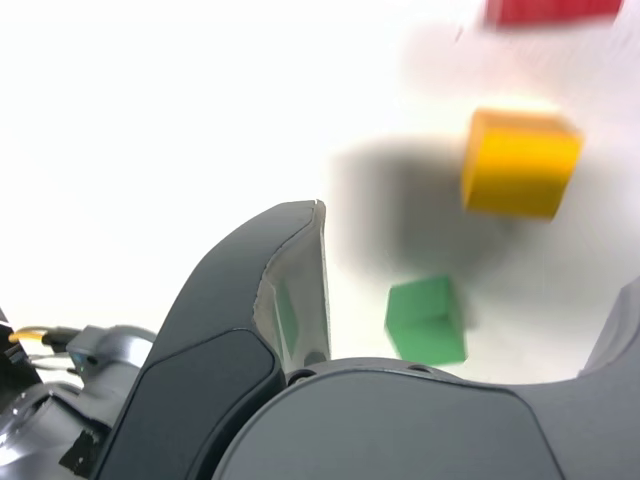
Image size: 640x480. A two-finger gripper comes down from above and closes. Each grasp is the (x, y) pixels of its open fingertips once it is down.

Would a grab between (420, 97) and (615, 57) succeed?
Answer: No

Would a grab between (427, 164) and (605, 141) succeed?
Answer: Yes

